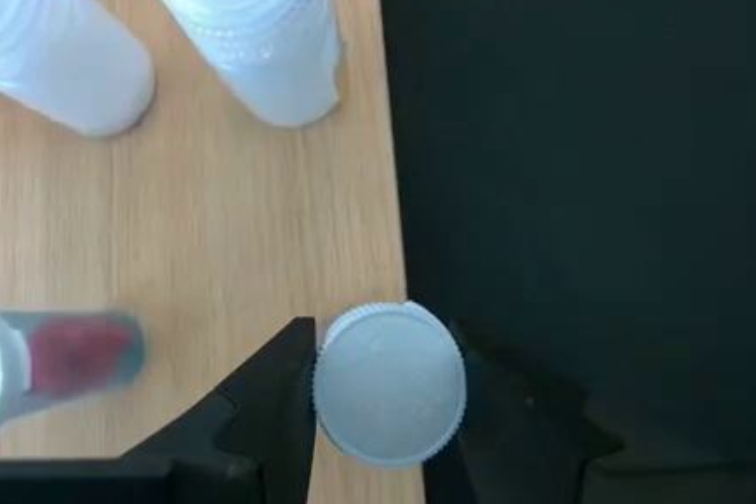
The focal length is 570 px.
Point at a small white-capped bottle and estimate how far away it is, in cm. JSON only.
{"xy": [386, 383], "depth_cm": 9.0}
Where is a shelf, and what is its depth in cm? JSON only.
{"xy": [207, 225], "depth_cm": 15.2}
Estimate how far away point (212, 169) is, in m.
0.154
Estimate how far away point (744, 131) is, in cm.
18.0
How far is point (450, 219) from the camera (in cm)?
18.8
